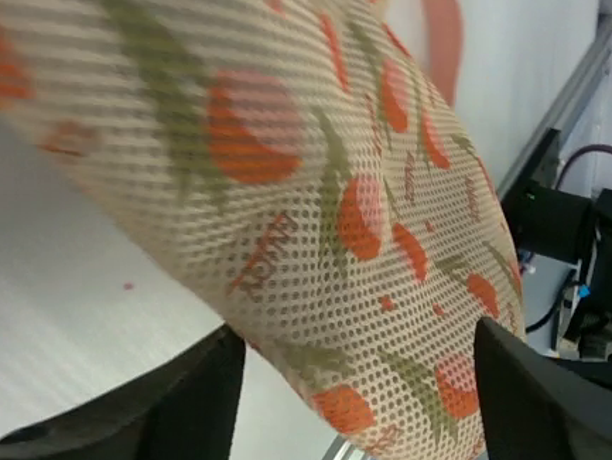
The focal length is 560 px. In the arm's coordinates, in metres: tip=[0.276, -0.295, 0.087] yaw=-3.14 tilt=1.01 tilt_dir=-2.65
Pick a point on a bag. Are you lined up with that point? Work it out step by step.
Bag: pixel (325, 173)
Spot straight below the gripper: (350, 328)
Gap right in the picture ≈ 0.008 m (as if seen from straight overhead; perspective puts the point's pixel left of the landing spot)
Gap up in the picture ≈ 0.039 m
Picture right, in the arm's axes = (cos(yaw), sin(yaw)) = (cos(-3.14), sin(-3.14)) = (-1.000, -0.002)
Picture up, in the arm's axes = (-sin(yaw), cos(yaw)) = (0.002, -1.000)
Move = gap right * picture right + gap up * picture up = 0.008 * (-1.000, -0.002) + 0.039 * (0.002, -1.000) = (-0.008, -0.039) m
Target = tip + move = (0.276, -0.295) + (-0.008, -0.039) = (0.268, -0.334) m
Length of the move = sqrt((-0.008)^2 + (-0.039)^2) = 0.040 m
Lined up (within 0.02 m)? 0.040 >= 0.02, so no
